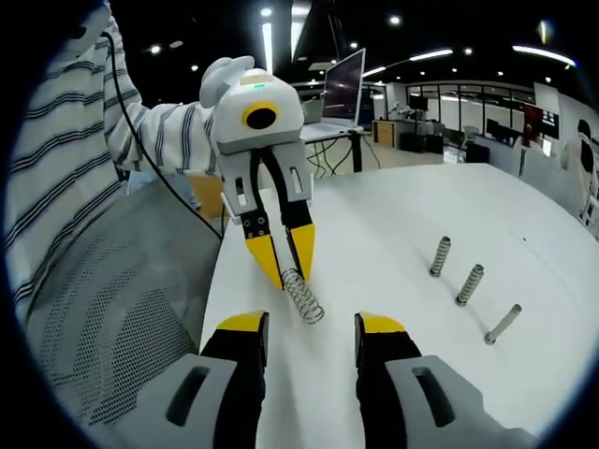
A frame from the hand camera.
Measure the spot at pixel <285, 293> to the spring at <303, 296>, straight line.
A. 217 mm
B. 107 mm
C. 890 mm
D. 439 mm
B
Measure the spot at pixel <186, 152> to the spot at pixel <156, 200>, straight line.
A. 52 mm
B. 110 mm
B
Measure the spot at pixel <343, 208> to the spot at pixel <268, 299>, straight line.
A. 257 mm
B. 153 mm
A
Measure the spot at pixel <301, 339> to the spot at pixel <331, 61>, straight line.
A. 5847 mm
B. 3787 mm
A
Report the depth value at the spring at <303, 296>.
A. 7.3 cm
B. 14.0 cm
B
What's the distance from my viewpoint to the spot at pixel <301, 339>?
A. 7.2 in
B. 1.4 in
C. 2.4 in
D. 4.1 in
A
